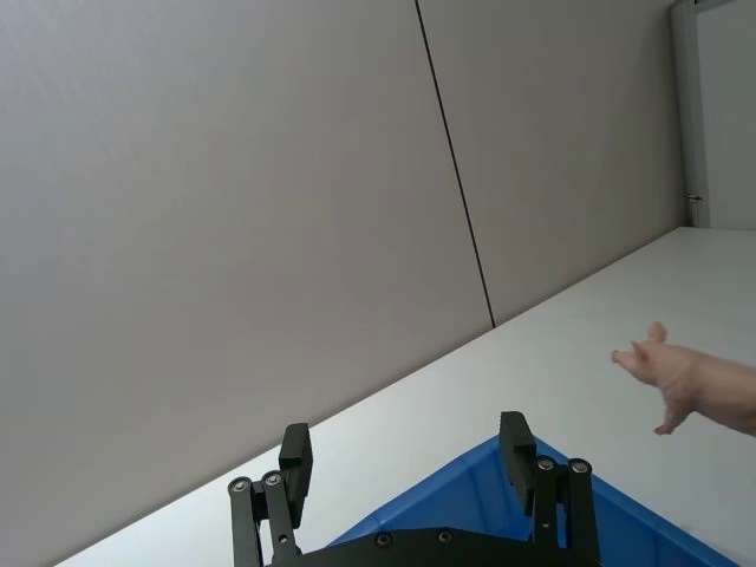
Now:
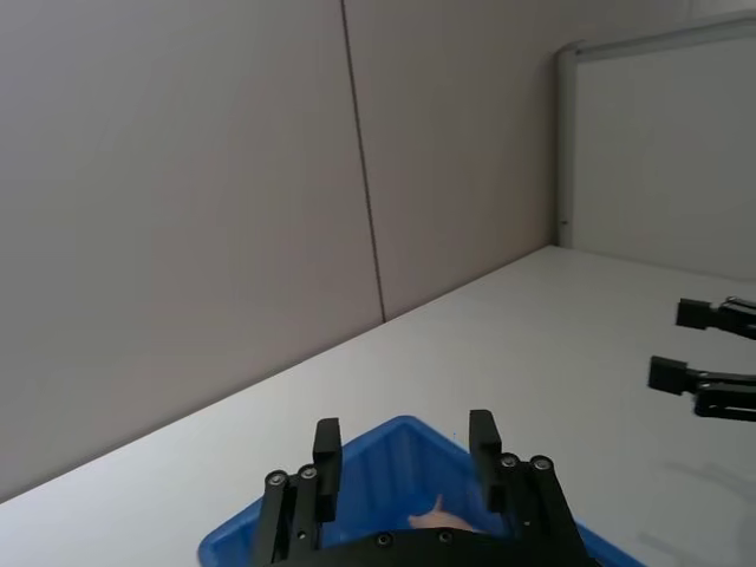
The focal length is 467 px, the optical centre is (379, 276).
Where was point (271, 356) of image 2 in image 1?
[380, 369]
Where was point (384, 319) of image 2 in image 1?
[493, 324]
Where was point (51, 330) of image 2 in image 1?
[181, 356]
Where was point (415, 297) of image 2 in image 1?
[526, 298]
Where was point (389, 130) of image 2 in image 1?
[479, 128]
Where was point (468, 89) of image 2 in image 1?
[563, 69]
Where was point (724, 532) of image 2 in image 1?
out of view
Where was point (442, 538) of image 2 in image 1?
on the gripper
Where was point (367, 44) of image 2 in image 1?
[447, 44]
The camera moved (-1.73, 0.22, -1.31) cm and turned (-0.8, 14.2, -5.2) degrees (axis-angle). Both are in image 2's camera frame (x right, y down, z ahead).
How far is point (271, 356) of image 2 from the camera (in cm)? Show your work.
In image 1: (380, 369)
Lens distortion: small
Corrected for the turn = (380, 369) rotated by (0.8, -14.2, 5.2) degrees = (254, 360)
Disparity in x = 254 - 271 = -17 px
Pixels from centre = 254 - 379 = -125 px
Depth = (focal length * move right - pixels from centre * move ahead) / disparity = (467 * (-1.73) - (-125) * (-1.31)) / (-17) = (-807.91 - 163.75) / (-17) = -971.66 / (-17) = 57.2 cm
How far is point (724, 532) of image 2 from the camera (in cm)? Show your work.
In image 1: out of view, so can't triangulate
Estimated depth ~ 32.4 cm
